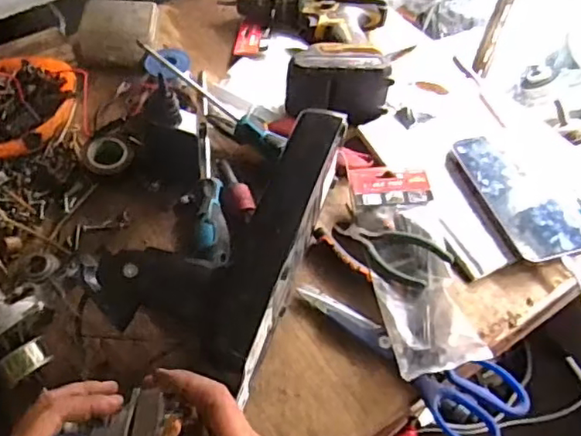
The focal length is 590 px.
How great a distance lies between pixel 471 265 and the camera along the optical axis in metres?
0.589

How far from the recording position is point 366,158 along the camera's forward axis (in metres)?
0.652

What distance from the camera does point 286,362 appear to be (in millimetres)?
522

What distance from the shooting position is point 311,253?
1.946 feet

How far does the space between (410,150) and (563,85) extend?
11.85 inches

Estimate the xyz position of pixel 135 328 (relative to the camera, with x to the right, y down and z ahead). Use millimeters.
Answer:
(-141, 101, 528)

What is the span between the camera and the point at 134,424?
1.223ft

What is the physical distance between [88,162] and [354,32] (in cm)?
35.8

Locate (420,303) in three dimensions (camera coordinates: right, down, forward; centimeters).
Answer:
(11.4, 7.6, 53.7)

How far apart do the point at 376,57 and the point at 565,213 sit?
0.832 ft

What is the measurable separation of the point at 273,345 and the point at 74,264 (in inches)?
7.40

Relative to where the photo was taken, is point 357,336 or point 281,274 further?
point 357,336

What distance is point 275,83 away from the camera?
0.708 m

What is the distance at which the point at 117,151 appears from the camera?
2.030ft

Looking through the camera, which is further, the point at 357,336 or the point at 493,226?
the point at 493,226

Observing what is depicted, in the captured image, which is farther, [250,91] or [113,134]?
[250,91]

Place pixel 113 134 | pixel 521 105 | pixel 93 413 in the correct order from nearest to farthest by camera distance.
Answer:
1. pixel 93 413
2. pixel 113 134
3. pixel 521 105

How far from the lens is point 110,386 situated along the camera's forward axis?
1.350 ft

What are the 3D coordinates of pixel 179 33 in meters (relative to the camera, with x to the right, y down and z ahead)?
(-0.147, -0.245, 0.769)

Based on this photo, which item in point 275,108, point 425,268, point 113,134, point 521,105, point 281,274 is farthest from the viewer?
point 521,105

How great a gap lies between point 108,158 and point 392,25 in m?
0.442

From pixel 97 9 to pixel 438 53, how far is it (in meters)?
0.436

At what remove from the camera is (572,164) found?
70.0 cm
